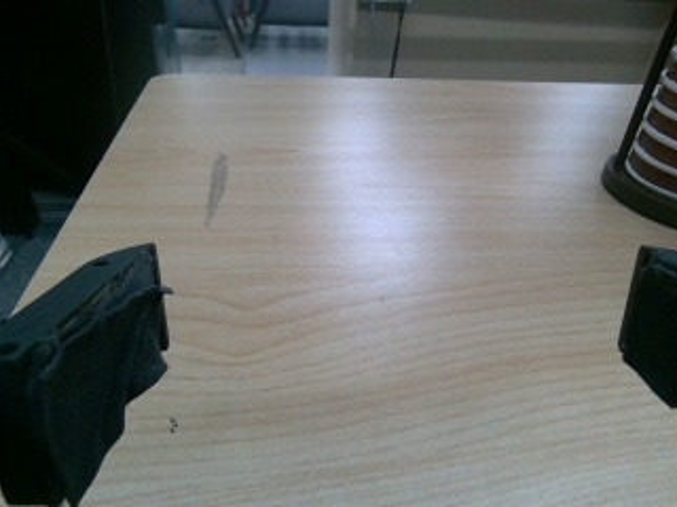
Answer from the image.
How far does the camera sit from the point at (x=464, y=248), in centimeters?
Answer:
24.0 centimeters
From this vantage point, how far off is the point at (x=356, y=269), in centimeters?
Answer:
22.0 centimeters
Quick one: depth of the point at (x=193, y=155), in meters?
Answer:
0.313 meters
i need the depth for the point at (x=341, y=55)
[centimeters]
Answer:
162.7 centimeters
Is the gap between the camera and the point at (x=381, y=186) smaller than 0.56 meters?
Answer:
yes
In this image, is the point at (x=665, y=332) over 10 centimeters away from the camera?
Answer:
no
